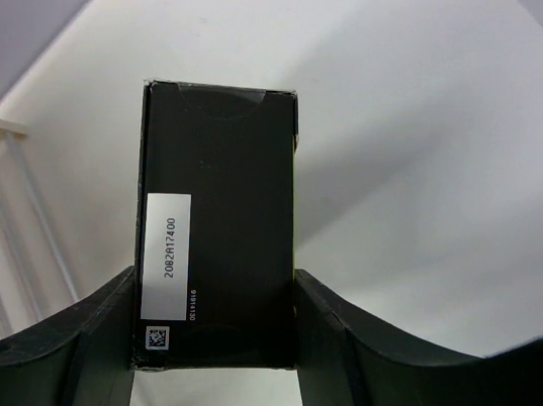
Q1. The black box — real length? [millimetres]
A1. Somewhere around 89 mm.

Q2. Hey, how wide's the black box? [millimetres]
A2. I'd put it at 49 mm.

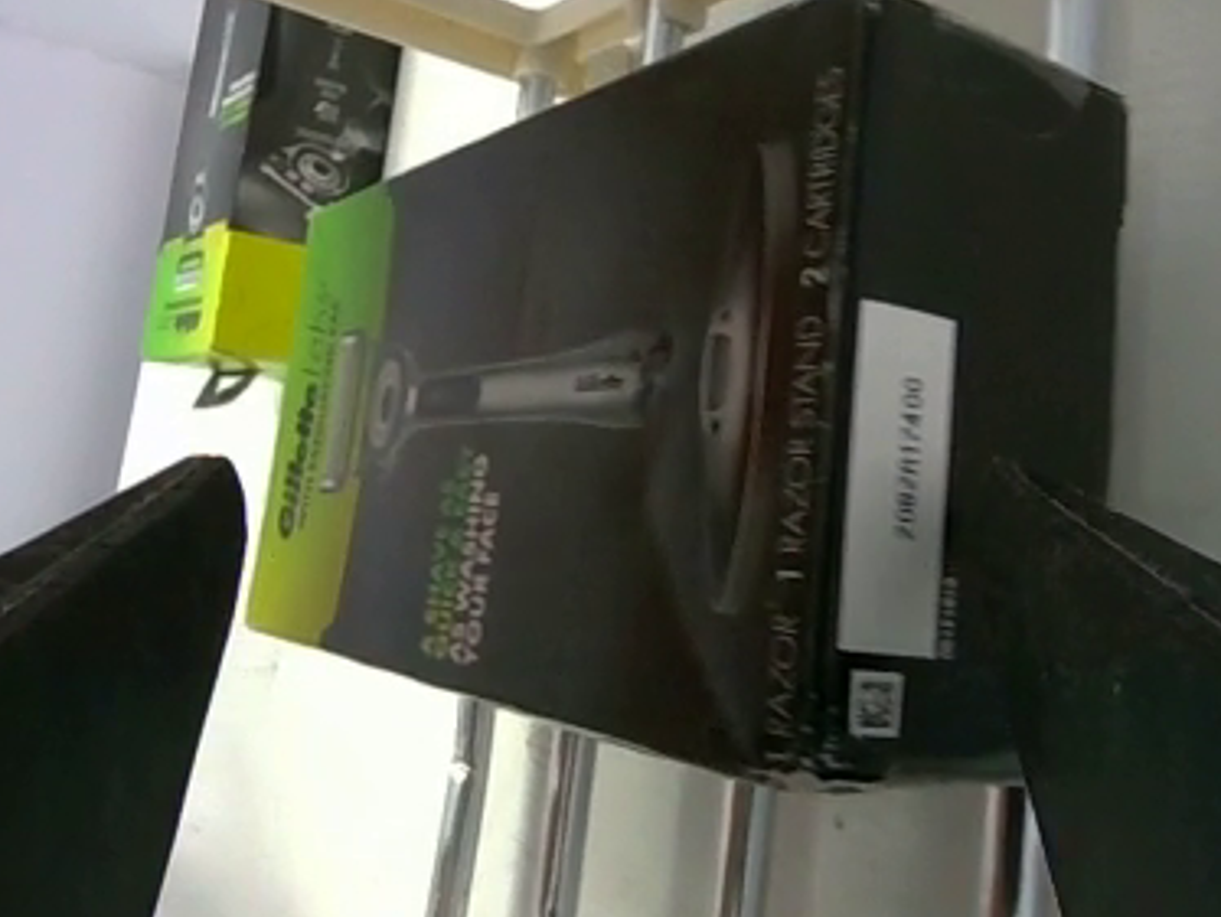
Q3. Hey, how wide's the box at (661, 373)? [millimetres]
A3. I'd put it at 96 mm.

